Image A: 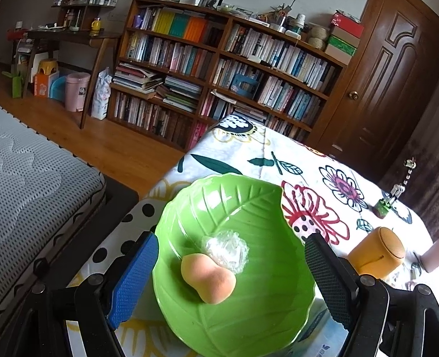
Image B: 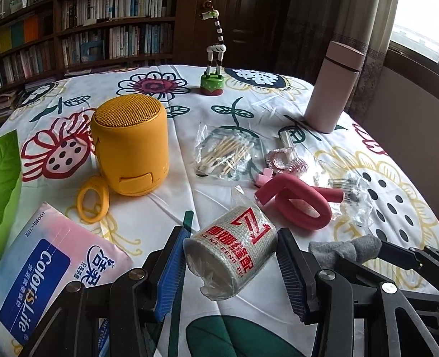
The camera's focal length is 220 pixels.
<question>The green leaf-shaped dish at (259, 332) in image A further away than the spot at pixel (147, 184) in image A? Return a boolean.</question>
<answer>false</answer>
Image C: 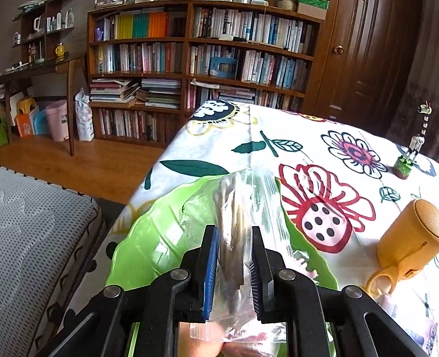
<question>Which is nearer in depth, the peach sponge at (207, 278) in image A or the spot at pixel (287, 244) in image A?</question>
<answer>the peach sponge at (207, 278) in image A</answer>
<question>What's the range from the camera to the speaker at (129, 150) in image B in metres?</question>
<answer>around 0.16 meters</answer>
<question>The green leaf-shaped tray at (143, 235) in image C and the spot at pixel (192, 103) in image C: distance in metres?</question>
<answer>around 1.39 meters</answer>
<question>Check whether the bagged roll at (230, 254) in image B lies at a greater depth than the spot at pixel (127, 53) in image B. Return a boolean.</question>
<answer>false</answer>
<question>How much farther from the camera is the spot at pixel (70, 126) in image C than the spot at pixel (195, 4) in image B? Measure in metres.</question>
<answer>0.20 meters</answer>
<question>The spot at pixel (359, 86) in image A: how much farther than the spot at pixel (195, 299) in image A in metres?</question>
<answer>around 1.12 meters</answer>
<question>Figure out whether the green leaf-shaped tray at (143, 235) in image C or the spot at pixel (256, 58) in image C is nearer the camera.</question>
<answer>the green leaf-shaped tray at (143, 235) in image C</answer>
